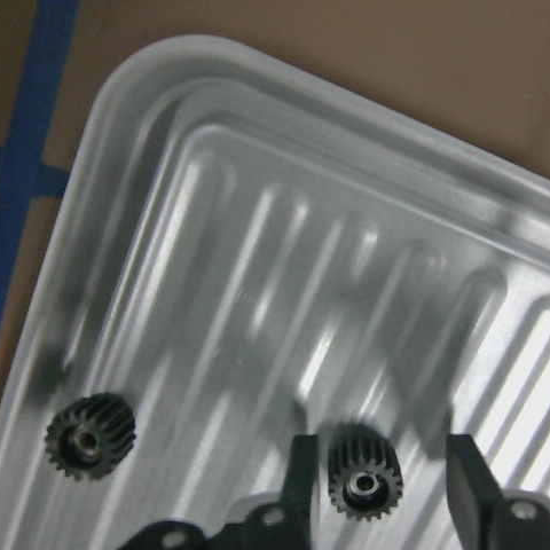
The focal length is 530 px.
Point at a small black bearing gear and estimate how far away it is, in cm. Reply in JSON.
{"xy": [89, 438], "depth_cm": 14.8}
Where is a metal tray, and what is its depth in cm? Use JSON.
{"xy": [283, 260], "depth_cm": 14.8}
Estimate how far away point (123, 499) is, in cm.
16.3
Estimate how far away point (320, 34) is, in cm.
13.7
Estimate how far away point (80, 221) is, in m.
0.140
